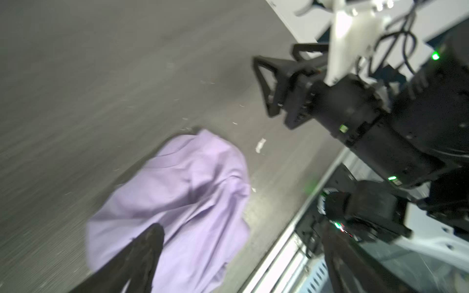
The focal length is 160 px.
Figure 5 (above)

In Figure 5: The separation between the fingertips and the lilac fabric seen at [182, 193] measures 0.199 meters.
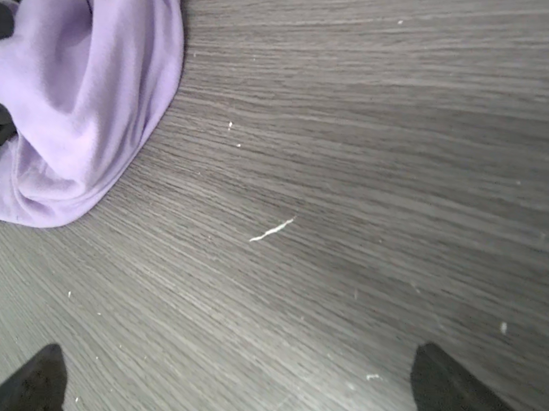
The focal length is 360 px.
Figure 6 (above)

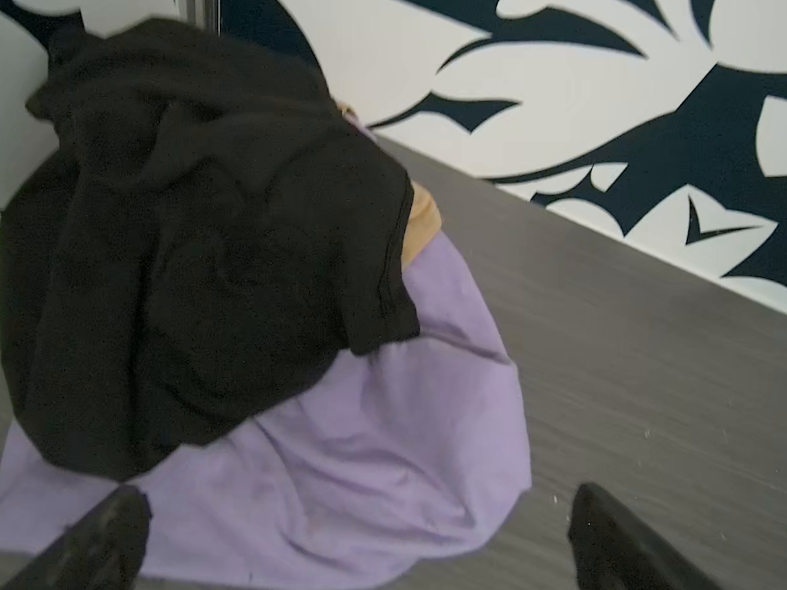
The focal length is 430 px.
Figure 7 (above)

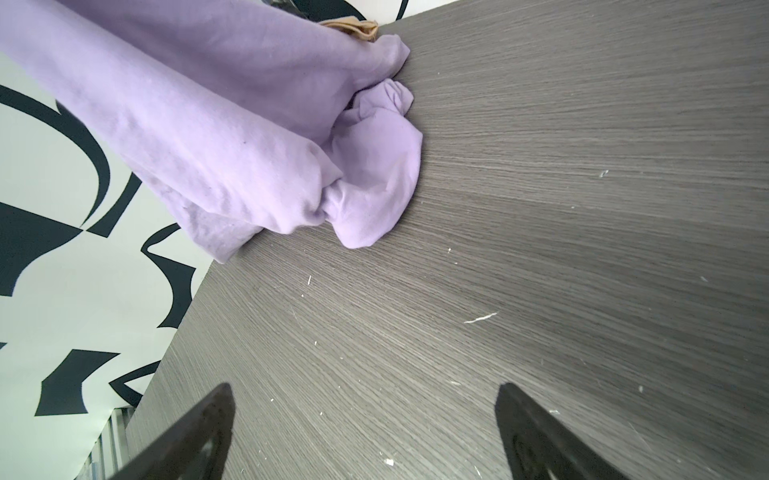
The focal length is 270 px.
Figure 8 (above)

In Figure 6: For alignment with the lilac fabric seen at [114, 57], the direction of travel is left.
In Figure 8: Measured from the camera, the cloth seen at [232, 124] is 0.186 meters away.
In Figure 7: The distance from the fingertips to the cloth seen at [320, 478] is 0.192 meters.
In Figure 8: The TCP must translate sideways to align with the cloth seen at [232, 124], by 0.092 meters left.
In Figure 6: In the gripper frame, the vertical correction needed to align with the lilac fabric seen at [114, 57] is 0.045 meters up.
